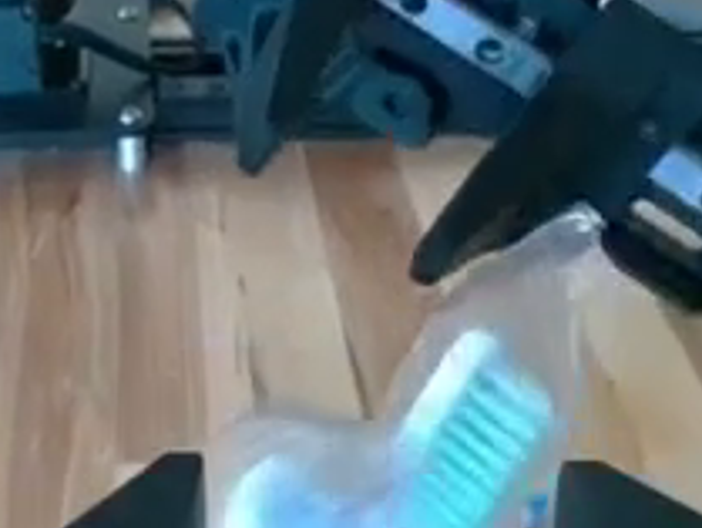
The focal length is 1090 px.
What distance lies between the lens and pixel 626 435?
39.7 cm

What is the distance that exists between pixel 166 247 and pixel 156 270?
1.7 cm

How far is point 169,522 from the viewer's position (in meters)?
0.088

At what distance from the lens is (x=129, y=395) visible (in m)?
0.394

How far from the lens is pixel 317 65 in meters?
0.196

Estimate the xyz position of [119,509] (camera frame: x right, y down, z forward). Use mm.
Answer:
(-20, 21, 90)

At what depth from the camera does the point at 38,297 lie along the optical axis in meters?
0.435

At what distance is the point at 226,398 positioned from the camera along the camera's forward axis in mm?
397

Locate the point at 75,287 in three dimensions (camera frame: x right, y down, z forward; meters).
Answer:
(-0.114, 0.010, 0.442)

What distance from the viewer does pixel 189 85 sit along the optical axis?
529 mm

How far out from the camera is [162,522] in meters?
0.087

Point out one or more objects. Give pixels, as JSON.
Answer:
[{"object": "wrapped brush tops", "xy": [414, 512]}]
